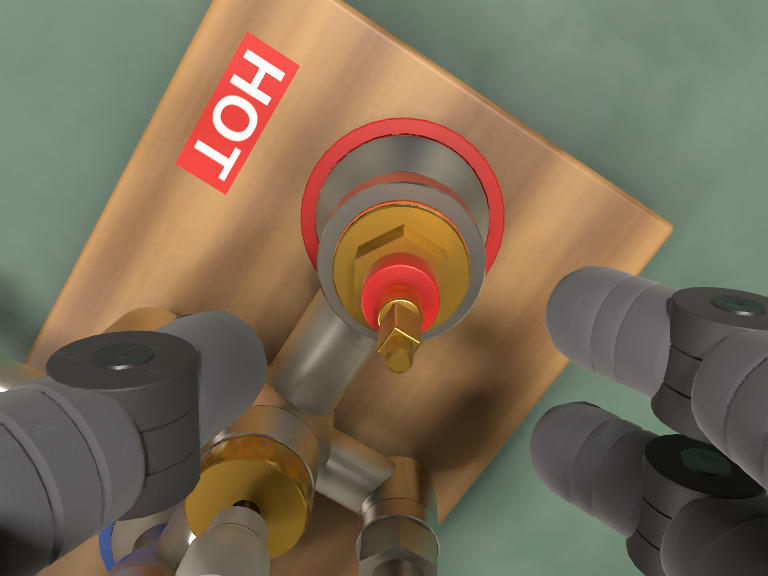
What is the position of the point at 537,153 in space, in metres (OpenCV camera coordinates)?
(0.057, -0.050, 0.270)

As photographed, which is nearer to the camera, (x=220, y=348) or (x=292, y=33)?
(x=220, y=348)

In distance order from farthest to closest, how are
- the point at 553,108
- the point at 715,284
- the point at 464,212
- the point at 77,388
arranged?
the point at 715,284 → the point at 553,108 → the point at 464,212 → the point at 77,388

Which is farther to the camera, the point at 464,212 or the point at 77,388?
the point at 464,212

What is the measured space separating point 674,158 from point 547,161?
61 mm

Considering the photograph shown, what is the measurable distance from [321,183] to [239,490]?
0.376 ft

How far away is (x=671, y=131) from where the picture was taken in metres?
0.291

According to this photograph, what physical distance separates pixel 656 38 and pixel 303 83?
13.6 cm

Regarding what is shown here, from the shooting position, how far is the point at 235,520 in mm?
212

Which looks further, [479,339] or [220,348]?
[479,339]

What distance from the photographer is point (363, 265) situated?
0.659 ft

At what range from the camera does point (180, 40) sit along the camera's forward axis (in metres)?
0.285

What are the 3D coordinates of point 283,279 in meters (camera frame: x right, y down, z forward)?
(-0.040, -0.003, 0.289)

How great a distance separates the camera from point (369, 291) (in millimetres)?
191

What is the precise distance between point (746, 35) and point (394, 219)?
0.170 meters

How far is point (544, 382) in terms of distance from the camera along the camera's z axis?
30.0 cm

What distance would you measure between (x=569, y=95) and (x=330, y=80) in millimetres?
95

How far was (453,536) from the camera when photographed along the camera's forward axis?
354mm

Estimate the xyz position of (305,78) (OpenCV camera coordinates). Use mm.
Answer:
(-28, -76, 264)

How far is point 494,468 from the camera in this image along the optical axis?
342 mm

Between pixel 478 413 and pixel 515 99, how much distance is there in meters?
0.129

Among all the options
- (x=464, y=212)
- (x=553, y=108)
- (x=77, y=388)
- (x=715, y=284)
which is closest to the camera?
(x=77, y=388)

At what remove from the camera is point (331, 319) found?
25.1cm
